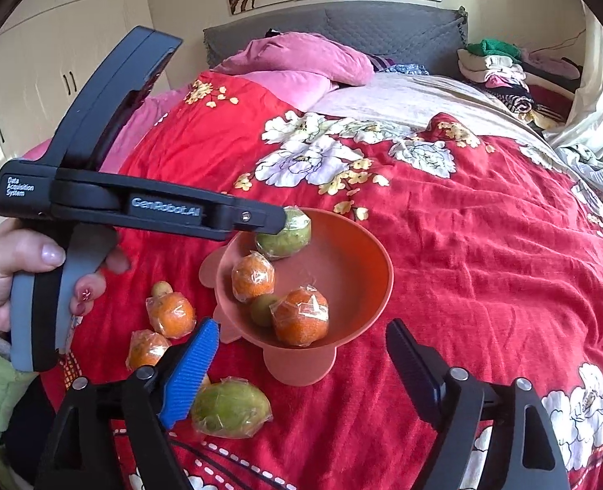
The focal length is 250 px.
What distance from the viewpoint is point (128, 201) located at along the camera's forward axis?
0.271 ft

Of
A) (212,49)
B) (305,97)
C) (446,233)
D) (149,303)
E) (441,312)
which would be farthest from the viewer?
(212,49)

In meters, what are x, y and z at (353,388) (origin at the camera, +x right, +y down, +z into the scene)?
(0.033, 0.090, 0.138)

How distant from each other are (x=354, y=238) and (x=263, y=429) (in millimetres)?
168

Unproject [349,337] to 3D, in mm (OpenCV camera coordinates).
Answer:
(30, 58, 150)

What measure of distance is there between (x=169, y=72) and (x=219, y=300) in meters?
2.909

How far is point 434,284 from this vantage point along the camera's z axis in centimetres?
18.3

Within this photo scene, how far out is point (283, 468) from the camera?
0.111 metres

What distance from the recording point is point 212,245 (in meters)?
0.250

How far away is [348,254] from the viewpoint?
0.216 m

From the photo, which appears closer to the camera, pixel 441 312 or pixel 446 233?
pixel 441 312

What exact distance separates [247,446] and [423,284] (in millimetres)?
179

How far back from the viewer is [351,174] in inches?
11.87

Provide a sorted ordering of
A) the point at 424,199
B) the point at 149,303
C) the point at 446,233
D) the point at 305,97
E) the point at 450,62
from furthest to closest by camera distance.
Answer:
1. the point at 450,62
2. the point at 305,97
3. the point at 424,199
4. the point at 446,233
5. the point at 149,303

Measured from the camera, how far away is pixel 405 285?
7.44 inches

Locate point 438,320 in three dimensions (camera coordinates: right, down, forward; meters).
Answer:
(0.098, 0.053, 0.156)

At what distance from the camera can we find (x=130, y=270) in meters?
0.251

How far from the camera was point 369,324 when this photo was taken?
0.493ft

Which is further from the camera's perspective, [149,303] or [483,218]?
[483,218]

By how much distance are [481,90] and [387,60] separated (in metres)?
0.636

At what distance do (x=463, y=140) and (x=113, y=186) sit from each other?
0.443 m

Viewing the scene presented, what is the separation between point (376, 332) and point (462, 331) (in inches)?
2.53

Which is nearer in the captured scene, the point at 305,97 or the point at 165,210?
the point at 165,210
